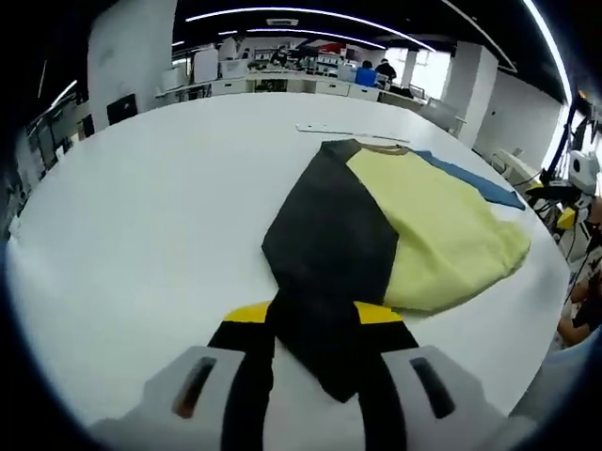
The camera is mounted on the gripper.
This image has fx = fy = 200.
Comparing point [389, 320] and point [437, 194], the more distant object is point [437, 194].
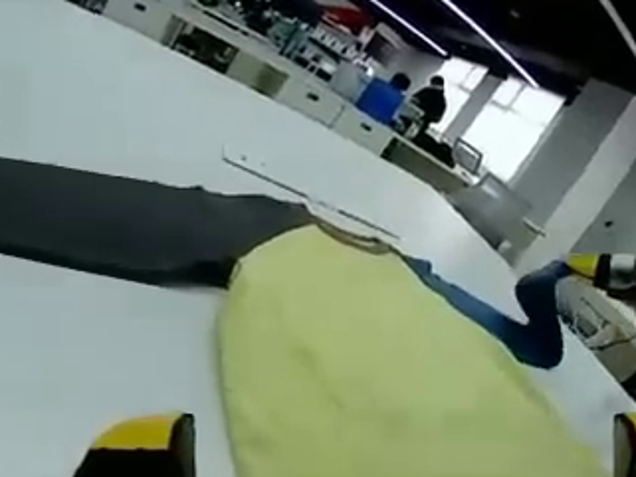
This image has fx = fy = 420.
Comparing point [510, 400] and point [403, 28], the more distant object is point [403, 28].
